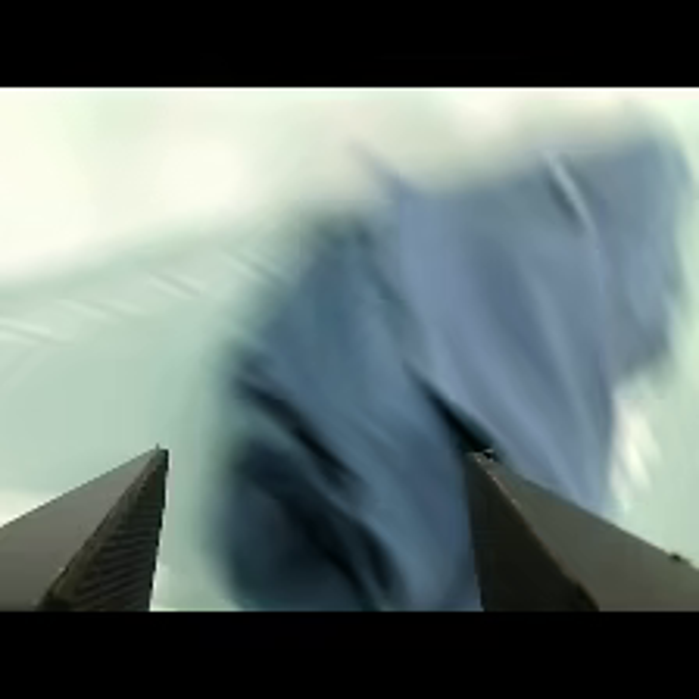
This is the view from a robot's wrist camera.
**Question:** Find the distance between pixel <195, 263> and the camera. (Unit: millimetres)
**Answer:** 319 mm.

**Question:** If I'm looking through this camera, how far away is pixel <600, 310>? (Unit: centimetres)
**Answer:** 43.2 cm.

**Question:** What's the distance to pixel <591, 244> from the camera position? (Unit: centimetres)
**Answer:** 42.8 cm.

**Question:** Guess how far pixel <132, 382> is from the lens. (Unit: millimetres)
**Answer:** 308 mm.

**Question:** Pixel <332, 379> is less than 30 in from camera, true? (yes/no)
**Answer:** Yes.

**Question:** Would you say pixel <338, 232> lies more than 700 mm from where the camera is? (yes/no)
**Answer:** No.

